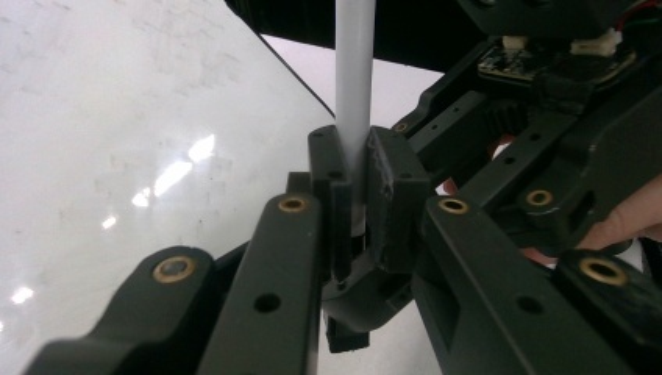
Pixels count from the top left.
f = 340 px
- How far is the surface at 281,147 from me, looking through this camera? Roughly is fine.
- 0.26 metres
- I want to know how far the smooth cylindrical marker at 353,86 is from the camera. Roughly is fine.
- 0.10 metres
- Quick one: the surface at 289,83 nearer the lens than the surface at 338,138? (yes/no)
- no
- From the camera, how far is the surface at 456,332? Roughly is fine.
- 0.07 metres
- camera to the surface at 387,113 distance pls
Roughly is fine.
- 0.38 metres
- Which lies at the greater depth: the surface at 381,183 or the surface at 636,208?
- the surface at 636,208
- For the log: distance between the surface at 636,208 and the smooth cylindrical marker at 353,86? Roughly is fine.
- 0.11 metres
